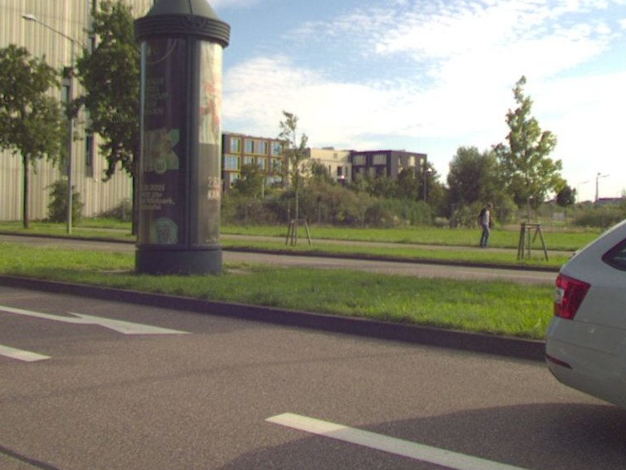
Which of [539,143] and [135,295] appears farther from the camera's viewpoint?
[539,143]

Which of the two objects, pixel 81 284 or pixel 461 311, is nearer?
pixel 461 311

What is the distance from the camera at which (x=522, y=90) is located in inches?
958

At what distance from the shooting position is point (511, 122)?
24589mm

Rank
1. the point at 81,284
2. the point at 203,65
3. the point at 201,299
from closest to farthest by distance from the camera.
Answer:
the point at 201,299, the point at 81,284, the point at 203,65

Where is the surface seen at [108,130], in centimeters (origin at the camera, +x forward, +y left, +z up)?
(3817, 949, 474)

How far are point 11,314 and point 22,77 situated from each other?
34714 millimetres

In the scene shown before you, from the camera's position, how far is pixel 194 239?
14087 millimetres

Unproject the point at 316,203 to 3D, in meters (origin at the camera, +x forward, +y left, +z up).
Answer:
(71.30, -0.27, 2.70)

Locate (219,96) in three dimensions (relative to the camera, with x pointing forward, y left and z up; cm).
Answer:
(1455, 165, 240)

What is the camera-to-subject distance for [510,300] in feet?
33.1

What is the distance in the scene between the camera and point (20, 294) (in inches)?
508

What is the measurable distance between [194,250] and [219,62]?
128 inches

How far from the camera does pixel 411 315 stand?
873 centimetres

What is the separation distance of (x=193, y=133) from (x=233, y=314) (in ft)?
15.5

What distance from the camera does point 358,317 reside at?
901 centimetres

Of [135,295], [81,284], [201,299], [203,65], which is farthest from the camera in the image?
[203,65]

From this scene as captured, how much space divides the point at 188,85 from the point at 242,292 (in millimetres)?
4528

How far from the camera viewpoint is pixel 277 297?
400 inches

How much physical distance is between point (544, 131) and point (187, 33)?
13.5 m

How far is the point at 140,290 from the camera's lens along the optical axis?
11744mm

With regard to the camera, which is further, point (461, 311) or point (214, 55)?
point (214, 55)

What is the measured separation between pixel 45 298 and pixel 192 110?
3.84 metres
